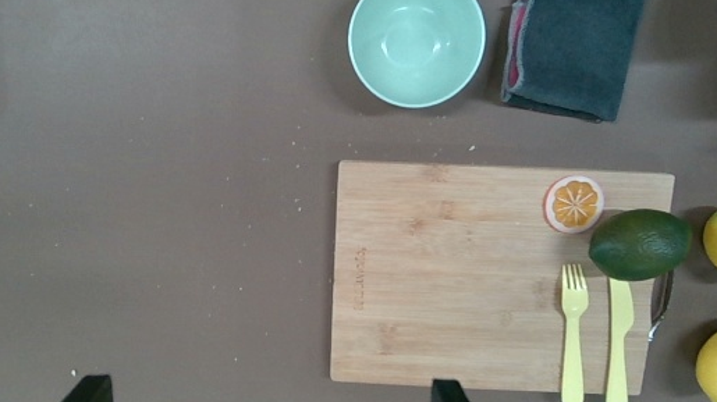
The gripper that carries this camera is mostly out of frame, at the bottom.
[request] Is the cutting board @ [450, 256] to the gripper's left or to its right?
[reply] right
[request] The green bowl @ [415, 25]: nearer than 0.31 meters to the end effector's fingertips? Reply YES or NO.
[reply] NO
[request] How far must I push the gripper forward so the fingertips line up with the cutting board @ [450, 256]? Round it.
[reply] 0.38 meters
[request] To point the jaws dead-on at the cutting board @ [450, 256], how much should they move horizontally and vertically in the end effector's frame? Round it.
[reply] right: 0.15 meters; down: 0.05 meters
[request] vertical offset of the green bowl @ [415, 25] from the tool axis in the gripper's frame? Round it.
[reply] up: 0.18 meters
